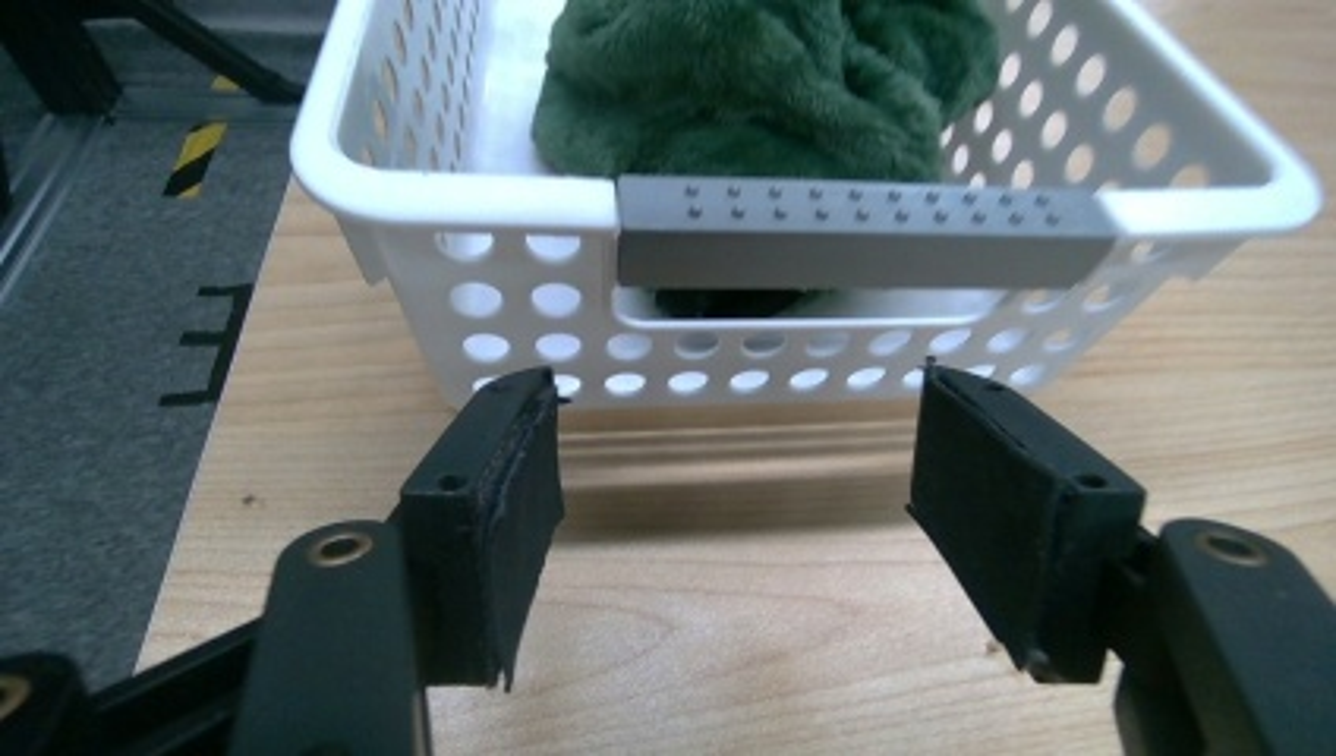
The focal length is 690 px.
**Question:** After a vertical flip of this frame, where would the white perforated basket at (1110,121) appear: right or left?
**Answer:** right

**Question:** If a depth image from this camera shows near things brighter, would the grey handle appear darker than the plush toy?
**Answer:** no

